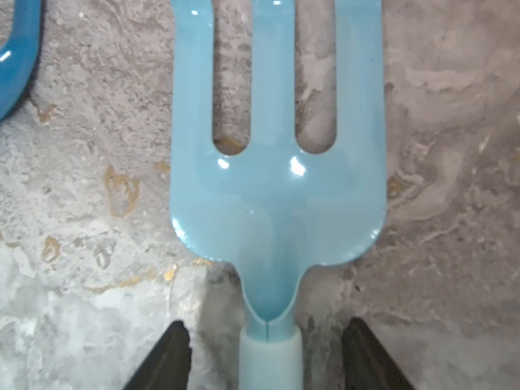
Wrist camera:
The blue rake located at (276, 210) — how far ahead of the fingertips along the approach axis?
0.7 inches
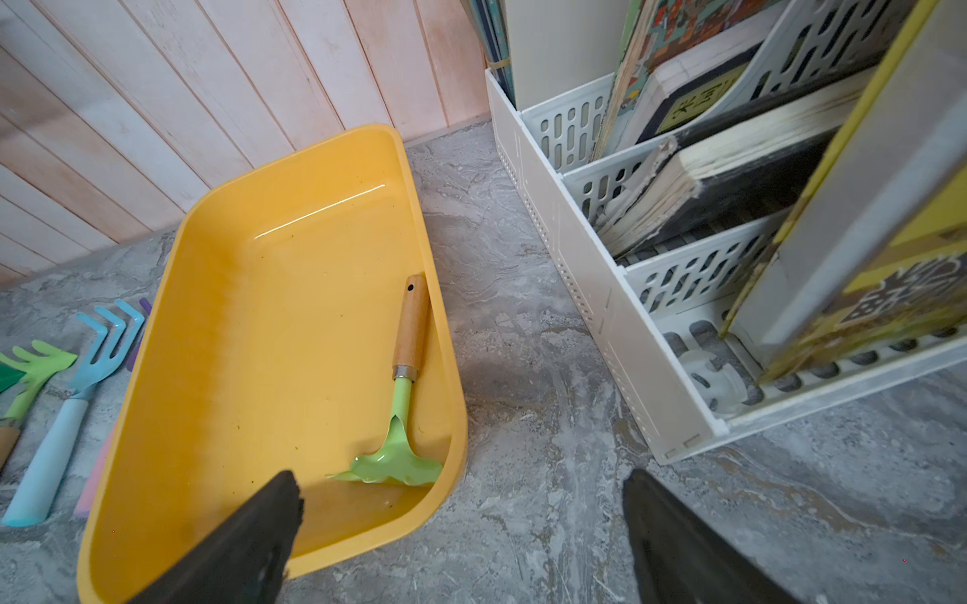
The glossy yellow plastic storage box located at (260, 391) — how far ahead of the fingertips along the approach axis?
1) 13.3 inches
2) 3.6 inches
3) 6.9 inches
3)
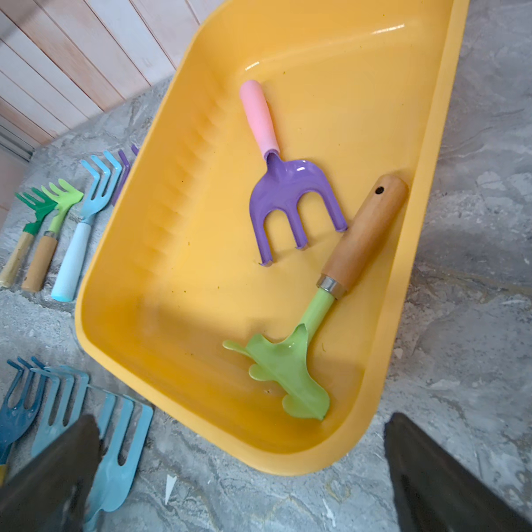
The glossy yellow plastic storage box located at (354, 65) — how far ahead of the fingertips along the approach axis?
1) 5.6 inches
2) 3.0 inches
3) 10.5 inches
3)
